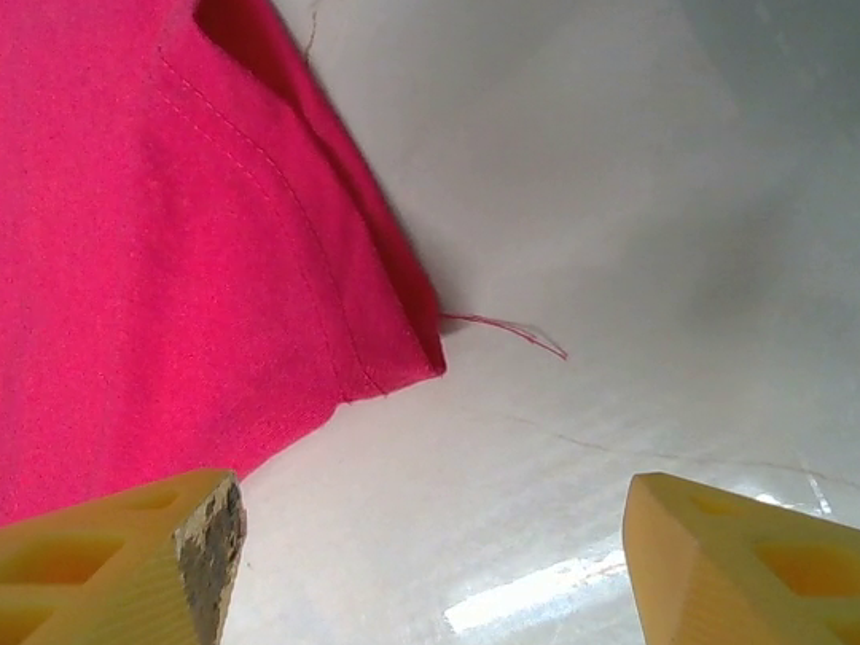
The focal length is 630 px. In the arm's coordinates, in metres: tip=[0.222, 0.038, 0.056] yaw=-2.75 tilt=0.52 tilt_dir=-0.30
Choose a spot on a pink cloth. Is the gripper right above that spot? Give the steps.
Pink cloth: at (168, 268)
Going straight down, the gripper lands at: (520, 403)
Error right in the picture: about -0.099 m
Error up in the picture: about 0.023 m
Picture right, in the arm's axes = (cos(yaw), sin(yaw)) = (cos(-2.75), sin(-2.75)) = (-0.924, -0.382)
Picture up, in the arm's axes = (-sin(yaw), cos(yaw)) = (0.382, -0.924)
Move = error right * picture right + error up * picture up = -0.099 * (-0.924, -0.382) + 0.023 * (0.382, -0.924) = (0.100, 0.017) m
Goal = tip + move = (0.222, 0.038) + (0.100, 0.017) = (0.322, 0.055) m
Length of the move = sqrt(0.100^2 + 0.017^2) = 0.101 m
Lined up (within 0.02 m)? 0.101 >= 0.02, so no
